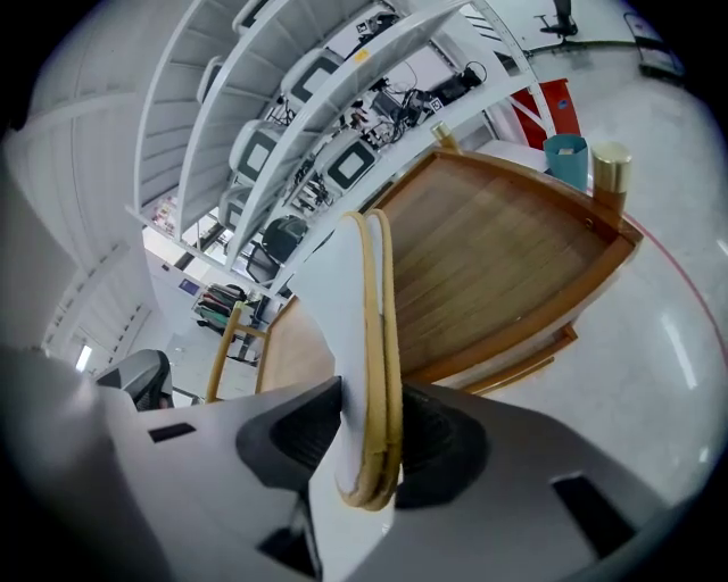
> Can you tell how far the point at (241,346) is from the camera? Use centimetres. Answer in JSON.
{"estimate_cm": 338}
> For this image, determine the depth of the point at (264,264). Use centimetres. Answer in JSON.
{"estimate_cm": 153}
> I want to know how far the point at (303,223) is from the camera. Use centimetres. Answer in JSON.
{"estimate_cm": 126}
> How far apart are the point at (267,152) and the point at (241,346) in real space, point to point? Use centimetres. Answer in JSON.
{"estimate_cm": 403}
